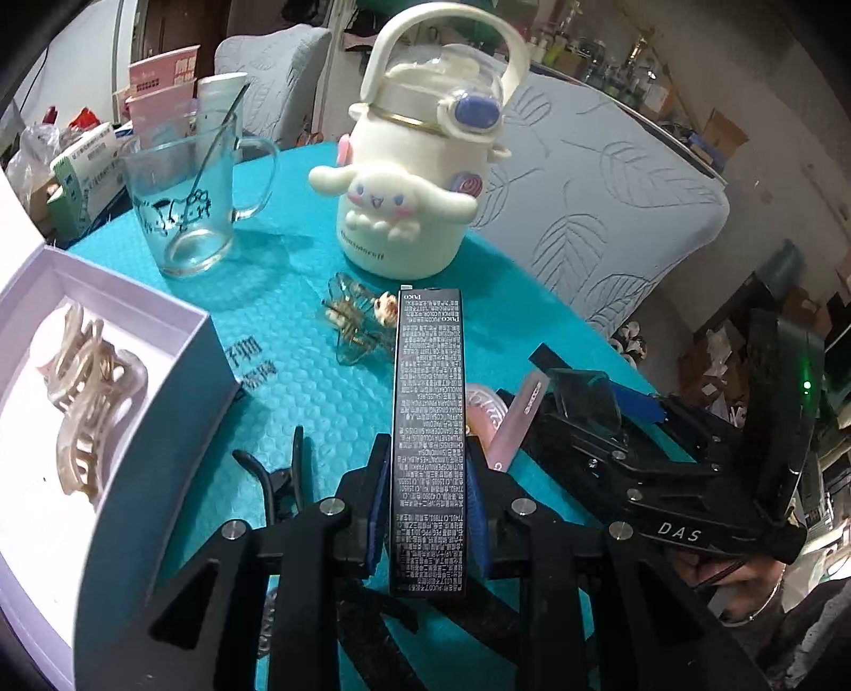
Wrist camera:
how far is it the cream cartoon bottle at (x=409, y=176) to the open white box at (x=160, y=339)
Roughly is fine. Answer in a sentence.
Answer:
My estimate is 17 cm.
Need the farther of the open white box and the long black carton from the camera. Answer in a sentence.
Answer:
The open white box is the more distant one.
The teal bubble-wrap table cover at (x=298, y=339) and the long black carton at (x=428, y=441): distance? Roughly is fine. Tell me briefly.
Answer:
About 12 cm, straight-line.
